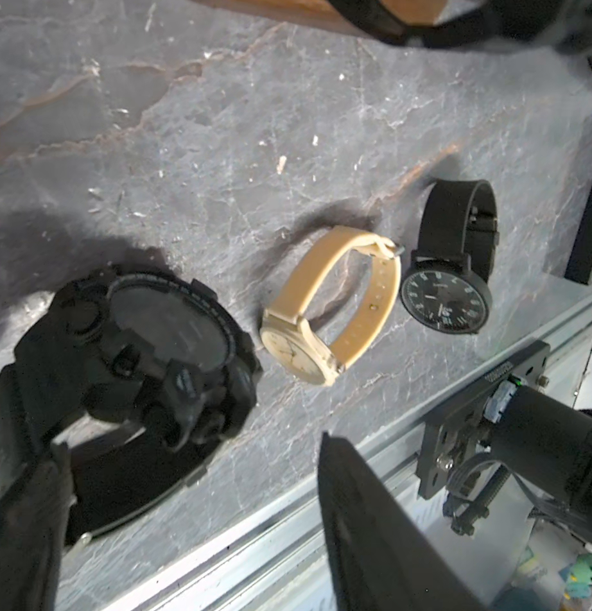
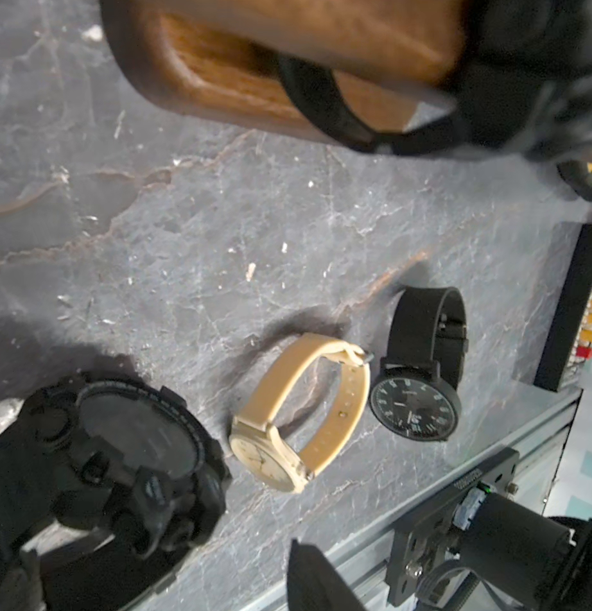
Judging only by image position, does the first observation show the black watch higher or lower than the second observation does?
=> higher
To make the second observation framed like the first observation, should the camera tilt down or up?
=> down
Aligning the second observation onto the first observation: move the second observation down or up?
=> up
